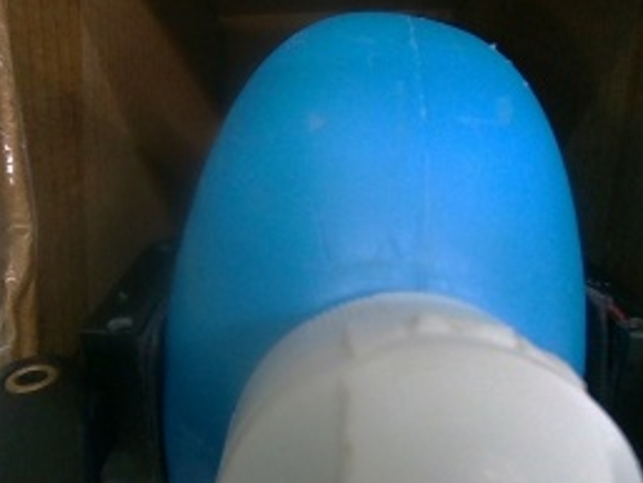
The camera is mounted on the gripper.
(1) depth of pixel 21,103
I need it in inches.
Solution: 2.7
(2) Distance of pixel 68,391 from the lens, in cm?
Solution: 6.4
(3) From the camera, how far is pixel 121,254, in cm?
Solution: 9.0
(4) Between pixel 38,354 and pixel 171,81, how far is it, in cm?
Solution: 7.9
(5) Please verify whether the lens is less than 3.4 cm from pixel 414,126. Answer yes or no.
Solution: no
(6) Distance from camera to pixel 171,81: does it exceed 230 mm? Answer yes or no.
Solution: no
